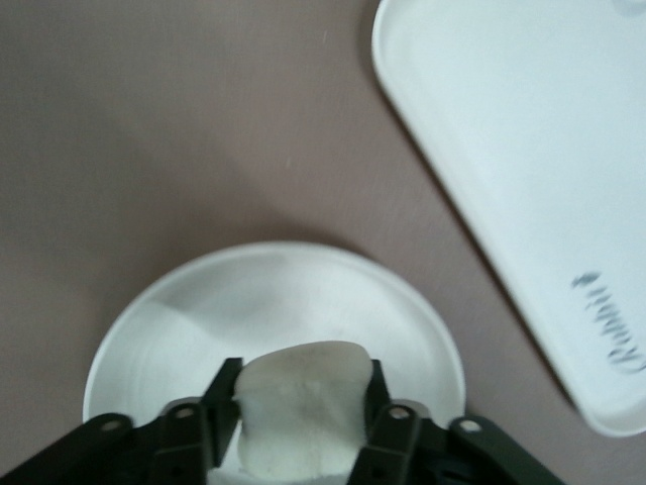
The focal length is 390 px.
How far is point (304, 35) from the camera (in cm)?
18.1
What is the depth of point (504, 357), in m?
0.24
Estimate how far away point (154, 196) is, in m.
0.19
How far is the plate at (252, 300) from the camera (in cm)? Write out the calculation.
Physical size ≈ 16.7 cm
Opposite edges: (107, 334), (449, 335)
Size in pixels = sqrt((449 - 107)^2 + (335 - 334)^2) = 342 px
Depth = focal length * physical size / size in pixels = 390 * 16.7 / 342 = 19.0 cm
